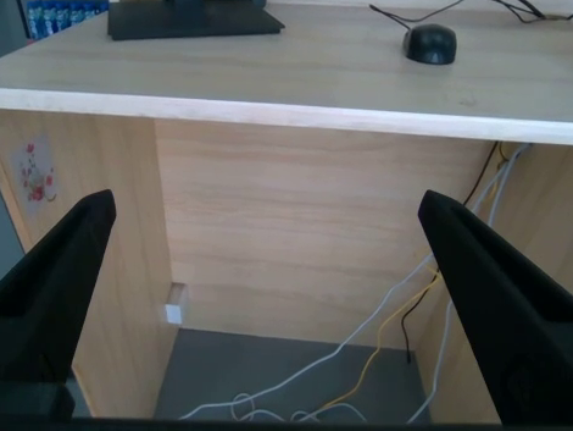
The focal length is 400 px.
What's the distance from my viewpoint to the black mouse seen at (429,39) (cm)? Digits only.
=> 41.8
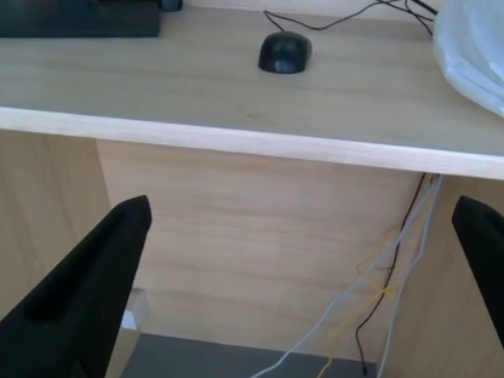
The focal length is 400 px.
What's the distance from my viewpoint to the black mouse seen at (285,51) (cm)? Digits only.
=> 39.7
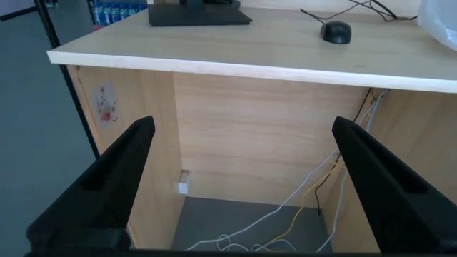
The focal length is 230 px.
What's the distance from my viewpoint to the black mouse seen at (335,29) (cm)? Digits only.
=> 43.0
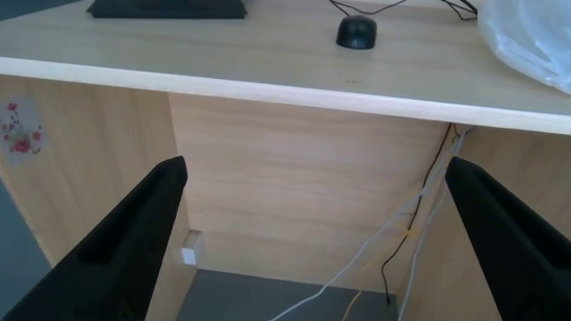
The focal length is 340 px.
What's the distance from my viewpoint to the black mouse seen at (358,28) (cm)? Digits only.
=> 42.1
